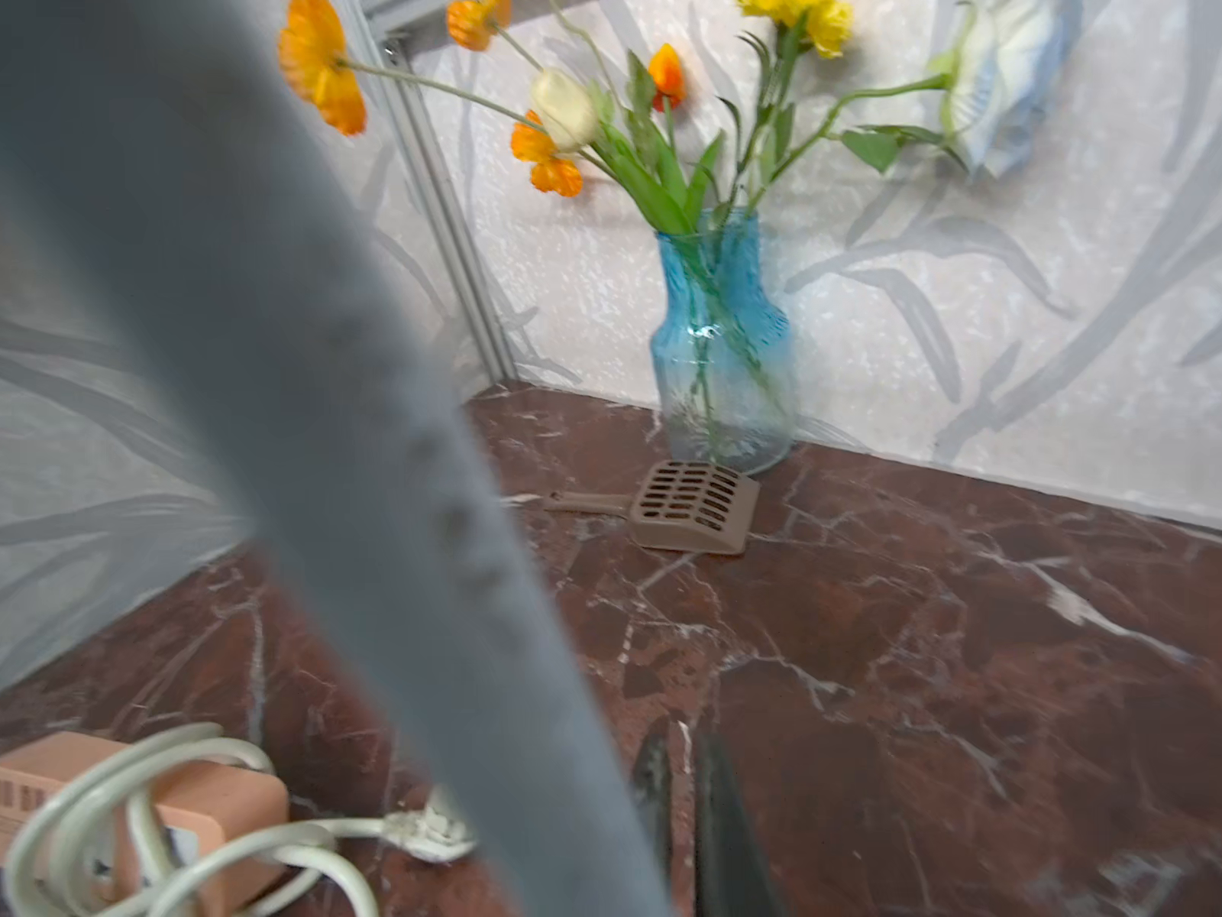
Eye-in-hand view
Input: For the vase, is its width over 22 centimetres?
Output: No
Input: Depth to the slotted scoop, please. Answer in cm. Number only.
Output: 40.6
Input: So how far away from us is the vase in this picture (cm)? Number only.
Output: 42.3
